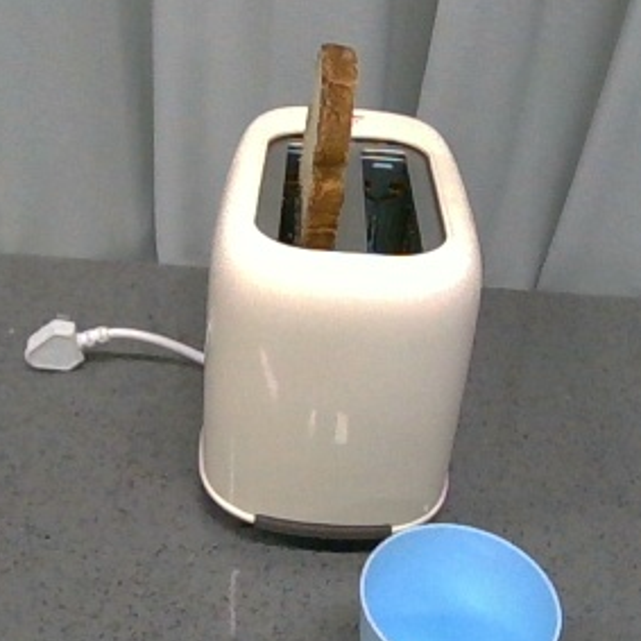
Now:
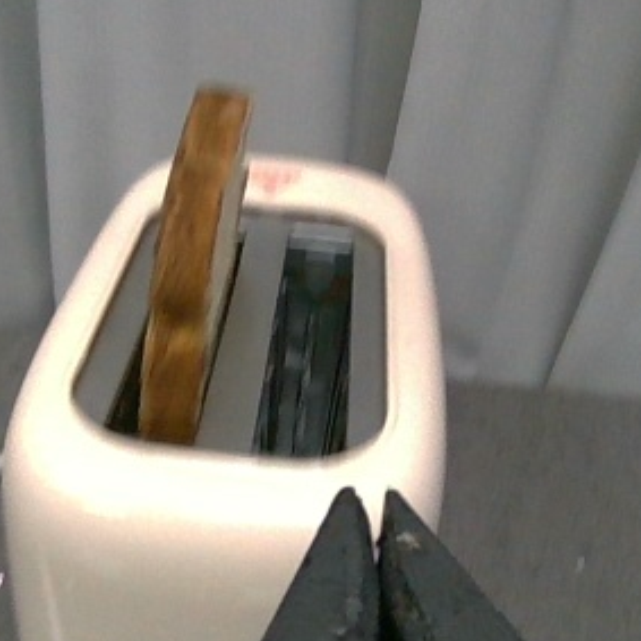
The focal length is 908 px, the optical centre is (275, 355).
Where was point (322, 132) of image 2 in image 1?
[365, 97]
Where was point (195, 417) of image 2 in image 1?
[334, 235]
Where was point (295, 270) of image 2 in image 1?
[365, 178]
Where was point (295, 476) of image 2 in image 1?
[398, 263]
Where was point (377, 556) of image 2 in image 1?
on the gripper
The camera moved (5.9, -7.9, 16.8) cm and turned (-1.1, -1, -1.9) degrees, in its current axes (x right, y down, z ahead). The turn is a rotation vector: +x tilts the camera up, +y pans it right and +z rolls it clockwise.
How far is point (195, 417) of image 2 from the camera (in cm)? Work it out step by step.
Match in image 1: (334, 235)
Lens distortion: small
Without the rotation = (334, 235) rotated by (1.1, 1, 1.9) degrees = (354, 219)
Parallax in y = 219 − 417 = -198 px
Pixels from centre = 219 − 355 = -136 px
Depth = (focal length × move down − pixels from centre × move ahead) / parallax = (908 × (-7.9) − (-136) × 16.8) / (-198) = (-7173.2 − (-2284.8)) / (-198) = -4888.4 / (-198) = 24.7 cm
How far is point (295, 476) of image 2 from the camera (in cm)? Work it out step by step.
Match in image 1: (398, 263)
Lens distortion: small
Without the rotation = (398, 263) rotated by (1.1, 1, 1.9) degrees = (418, 250)
Parallax in y = 250 − 476 = -226 px
Pixels from centre = 250 − 355 = -105 px
Depth = (focal length × move down − pixels from centre × move ahead) / parallax = (908 × (-7.9) − (-105) × 16.8) / (-226) = (-7173.2 − (-1764)) / (-226) = -5409.2 / (-226) = 23.9 cm
